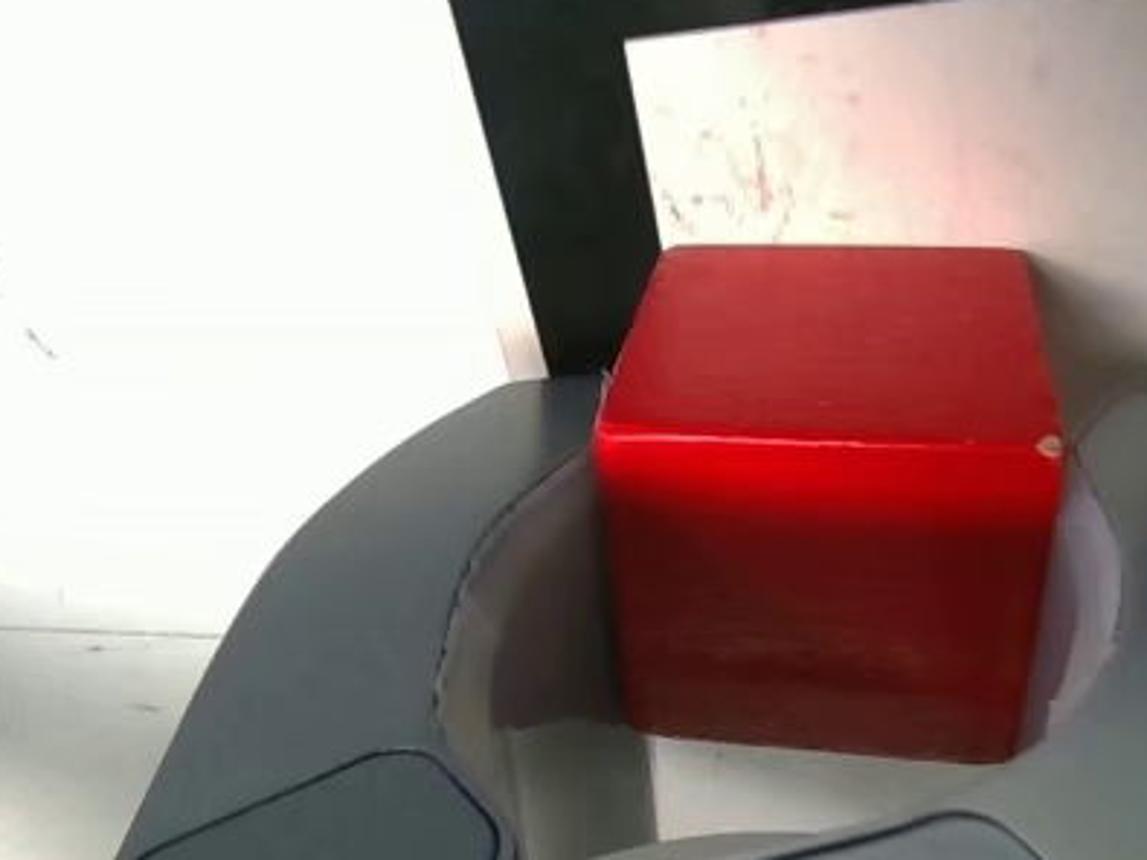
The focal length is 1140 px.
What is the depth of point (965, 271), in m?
0.120
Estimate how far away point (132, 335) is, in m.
0.160
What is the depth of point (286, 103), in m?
0.132
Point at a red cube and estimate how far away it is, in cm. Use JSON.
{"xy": [829, 425], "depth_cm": 9.8}
